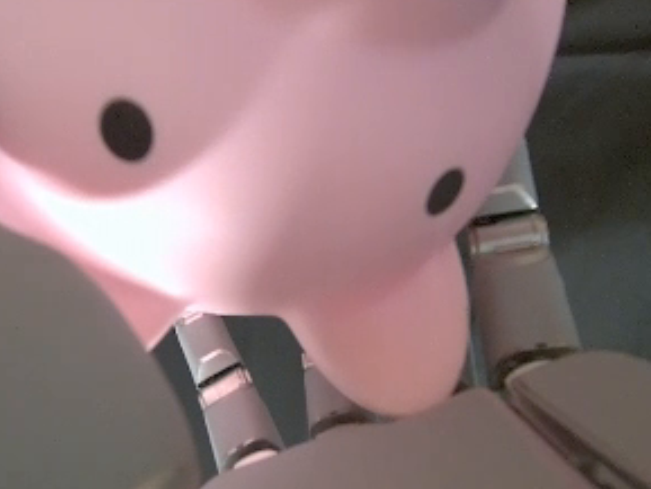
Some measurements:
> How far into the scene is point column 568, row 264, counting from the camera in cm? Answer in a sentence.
The camera is 51.2 cm from point column 568, row 264.
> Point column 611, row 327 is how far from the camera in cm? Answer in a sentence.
Point column 611, row 327 sits about 50.0 cm away.
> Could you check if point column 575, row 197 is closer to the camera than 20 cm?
no
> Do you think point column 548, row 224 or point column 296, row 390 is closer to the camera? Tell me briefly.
Point column 548, row 224.
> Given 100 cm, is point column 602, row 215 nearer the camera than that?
yes
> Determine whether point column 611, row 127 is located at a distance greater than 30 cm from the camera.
yes
